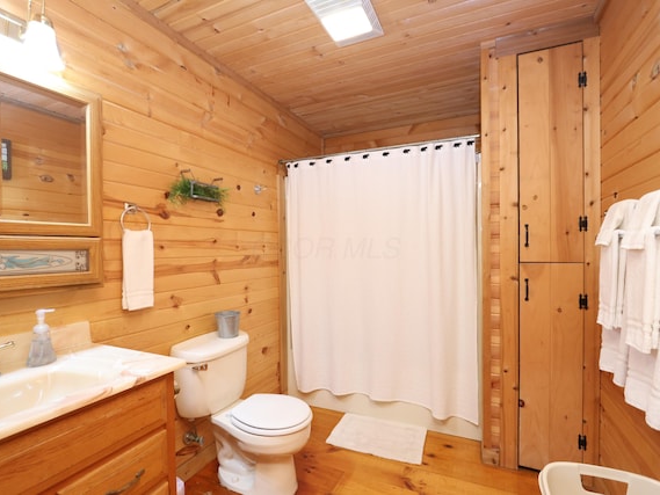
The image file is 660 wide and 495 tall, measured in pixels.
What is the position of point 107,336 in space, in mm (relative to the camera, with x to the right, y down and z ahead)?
(-967, 388, 1448)

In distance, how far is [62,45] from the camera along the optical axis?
1.30m

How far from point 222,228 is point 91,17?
114cm

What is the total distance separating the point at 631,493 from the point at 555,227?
115 cm

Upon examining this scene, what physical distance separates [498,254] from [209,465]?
2.07 meters

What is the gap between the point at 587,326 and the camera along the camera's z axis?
1.74m

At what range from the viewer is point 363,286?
244 cm

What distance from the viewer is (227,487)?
5.79ft

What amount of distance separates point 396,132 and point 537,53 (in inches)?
55.0

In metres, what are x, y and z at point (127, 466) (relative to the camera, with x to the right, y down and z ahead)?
(-0.61, 0.66, 1.01)

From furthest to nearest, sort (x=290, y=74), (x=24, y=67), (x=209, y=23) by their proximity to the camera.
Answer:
(x=290, y=74), (x=209, y=23), (x=24, y=67)

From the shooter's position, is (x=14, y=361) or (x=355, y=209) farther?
(x=355, y=209)

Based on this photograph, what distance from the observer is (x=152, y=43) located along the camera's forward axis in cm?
166

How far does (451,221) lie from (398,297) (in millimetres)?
619

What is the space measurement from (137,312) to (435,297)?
5.68 feet

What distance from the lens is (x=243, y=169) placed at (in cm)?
227

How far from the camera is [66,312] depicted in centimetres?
131

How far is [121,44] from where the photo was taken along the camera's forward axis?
4.97ft

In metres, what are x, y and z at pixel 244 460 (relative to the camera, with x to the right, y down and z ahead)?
(-0.46, 1.15, 1.80)

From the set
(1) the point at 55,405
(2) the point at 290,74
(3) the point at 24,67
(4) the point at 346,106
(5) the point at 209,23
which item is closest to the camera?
(1) the point at 55,405

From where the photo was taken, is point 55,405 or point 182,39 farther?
point 182,39

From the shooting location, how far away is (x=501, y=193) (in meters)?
1.90

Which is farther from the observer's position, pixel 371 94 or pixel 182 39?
pixel 371 94
